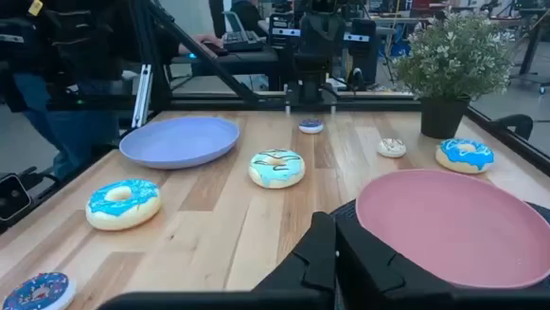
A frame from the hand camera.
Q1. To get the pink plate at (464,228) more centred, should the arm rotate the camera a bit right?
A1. yes

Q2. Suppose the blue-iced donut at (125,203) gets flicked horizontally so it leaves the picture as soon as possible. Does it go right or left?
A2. left

